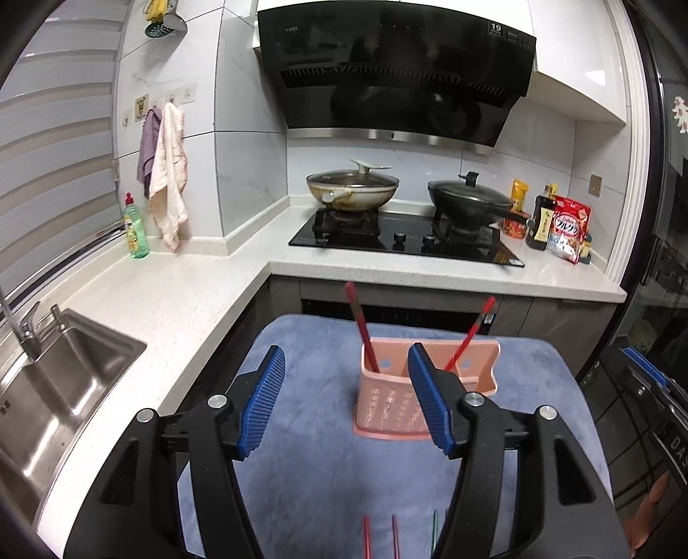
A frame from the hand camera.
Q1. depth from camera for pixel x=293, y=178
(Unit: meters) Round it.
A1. 1.17

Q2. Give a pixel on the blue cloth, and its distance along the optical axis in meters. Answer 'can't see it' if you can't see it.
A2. x=310, y=473, 0.28m

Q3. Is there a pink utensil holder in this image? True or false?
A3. true

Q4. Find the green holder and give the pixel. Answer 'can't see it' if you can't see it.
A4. can't see it

